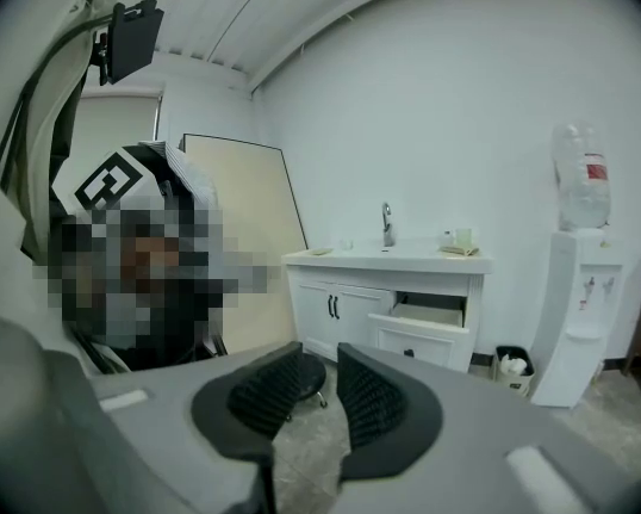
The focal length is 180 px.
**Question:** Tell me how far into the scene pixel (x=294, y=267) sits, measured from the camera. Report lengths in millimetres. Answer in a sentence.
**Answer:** Its depth is about 1035 millimetres.

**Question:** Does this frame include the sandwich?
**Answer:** No.

